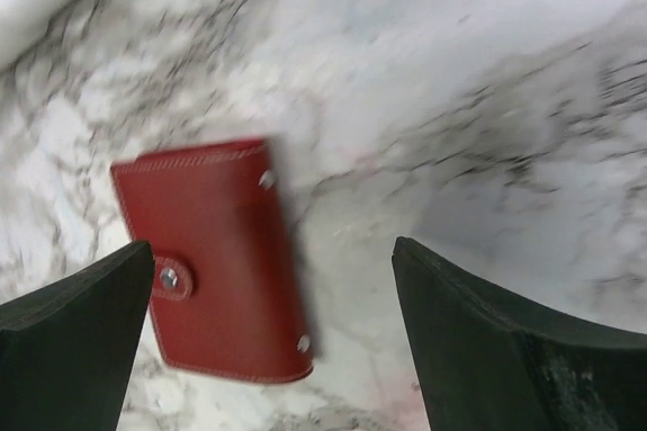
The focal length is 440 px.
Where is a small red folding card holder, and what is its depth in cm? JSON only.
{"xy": [203, 203], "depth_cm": 17.4}
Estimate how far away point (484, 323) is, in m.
0.081
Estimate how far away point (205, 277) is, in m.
0.186
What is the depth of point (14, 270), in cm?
30.4
